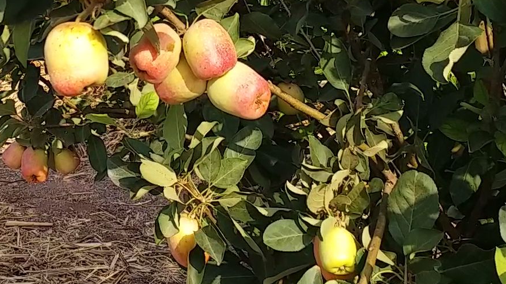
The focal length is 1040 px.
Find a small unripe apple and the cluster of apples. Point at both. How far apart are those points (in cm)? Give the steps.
Small unripe apple: at (75, 58), depth ≈ 90.6 cm
Cluster of apples: at (161, 66), depth ≈ 96.4 cm
Difference across the image ≈ 7.7 cm
Depth difference = 96.4 − 90.6 = 5.8 cm
Straight-line distance = √(difference across the image² + depth difference²) = √(7.7² + 5.8²) = 9.6 cm
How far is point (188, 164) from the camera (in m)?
1.12
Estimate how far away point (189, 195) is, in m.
1.13
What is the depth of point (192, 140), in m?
1.13
